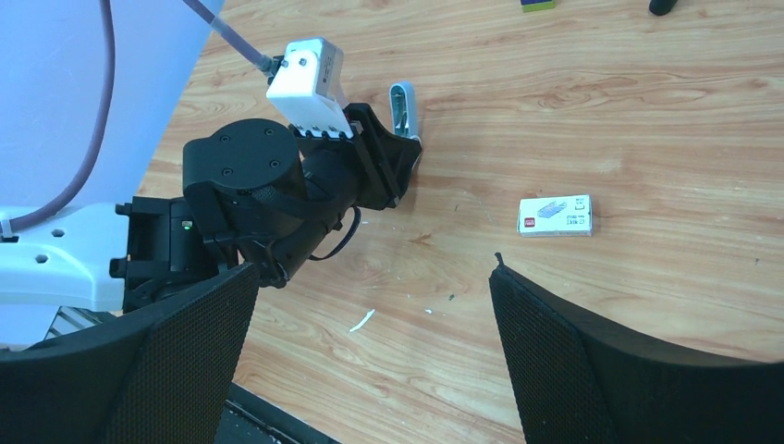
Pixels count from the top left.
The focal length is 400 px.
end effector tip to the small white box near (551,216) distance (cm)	22.7
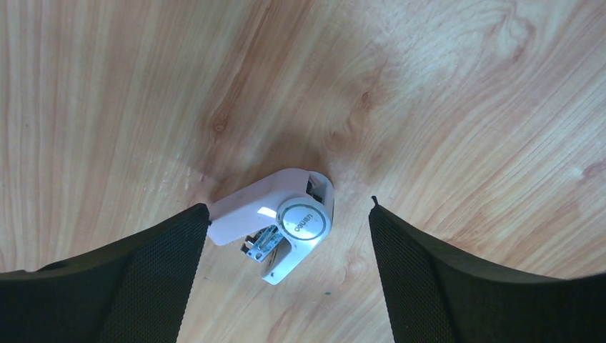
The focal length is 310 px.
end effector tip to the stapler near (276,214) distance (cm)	0.9
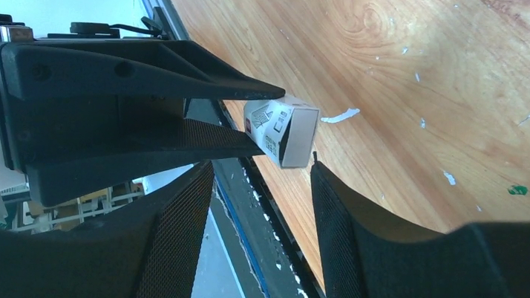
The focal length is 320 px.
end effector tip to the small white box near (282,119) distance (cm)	2.5
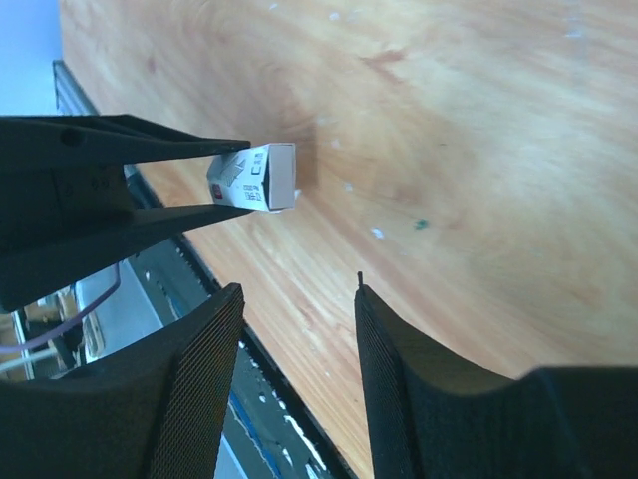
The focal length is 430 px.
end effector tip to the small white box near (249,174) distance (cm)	7.5
